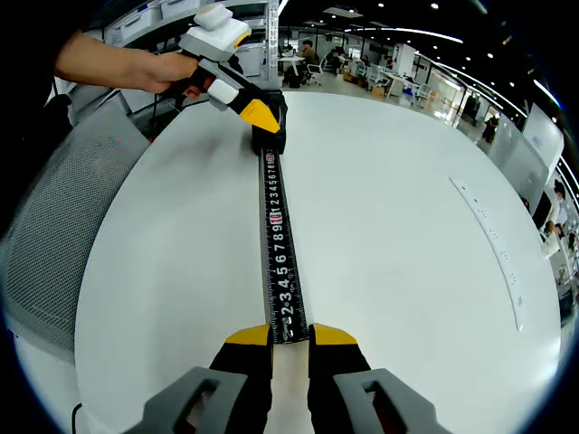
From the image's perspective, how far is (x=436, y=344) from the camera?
0.111 metres

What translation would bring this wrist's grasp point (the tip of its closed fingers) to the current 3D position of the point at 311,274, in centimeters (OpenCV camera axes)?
(1.2, -2.7, 2.6)

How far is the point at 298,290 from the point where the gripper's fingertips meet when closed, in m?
0.021

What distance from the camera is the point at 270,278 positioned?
0.136m

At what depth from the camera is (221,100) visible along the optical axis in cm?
16.9

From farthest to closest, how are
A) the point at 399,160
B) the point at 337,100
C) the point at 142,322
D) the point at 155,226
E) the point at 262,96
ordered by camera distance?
the point at 337,100 → the point at 399,160 → the point at 262,96 → the point at 155,226 → the point at 142,322

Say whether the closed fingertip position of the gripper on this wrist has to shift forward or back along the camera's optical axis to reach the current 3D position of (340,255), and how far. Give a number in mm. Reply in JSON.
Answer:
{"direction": "forward", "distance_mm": 36}

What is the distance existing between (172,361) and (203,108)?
0.556 m

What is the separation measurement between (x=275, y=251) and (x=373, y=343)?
0.349ft

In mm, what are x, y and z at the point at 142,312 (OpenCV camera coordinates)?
(-132, 71, 119)

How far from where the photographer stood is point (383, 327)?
12.5cm

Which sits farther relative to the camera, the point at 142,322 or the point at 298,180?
the point at 298,180

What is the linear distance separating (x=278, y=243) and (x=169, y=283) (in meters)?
0.104

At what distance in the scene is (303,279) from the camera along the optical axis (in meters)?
0.148

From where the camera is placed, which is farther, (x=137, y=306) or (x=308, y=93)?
(x=308, y=93)

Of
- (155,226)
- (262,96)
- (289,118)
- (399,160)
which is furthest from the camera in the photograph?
(289,118)

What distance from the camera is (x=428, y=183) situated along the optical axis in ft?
0.774

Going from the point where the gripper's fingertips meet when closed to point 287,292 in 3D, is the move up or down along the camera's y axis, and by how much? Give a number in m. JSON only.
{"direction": "up", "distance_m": 0.019}

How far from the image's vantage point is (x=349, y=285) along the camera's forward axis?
14.7 cm

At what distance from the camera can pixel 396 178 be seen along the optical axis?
9.15 inches

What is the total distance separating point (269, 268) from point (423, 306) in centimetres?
14.2

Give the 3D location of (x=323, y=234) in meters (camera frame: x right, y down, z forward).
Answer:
(0.029, 0.003, 0.174)

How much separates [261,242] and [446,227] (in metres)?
0.226

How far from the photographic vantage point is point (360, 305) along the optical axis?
137 millimetres

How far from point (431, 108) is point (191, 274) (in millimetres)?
5588

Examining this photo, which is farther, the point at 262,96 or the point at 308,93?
the point at 308,93

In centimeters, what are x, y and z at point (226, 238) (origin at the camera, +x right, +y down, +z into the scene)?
(-6.0, 0.6, 16.8)
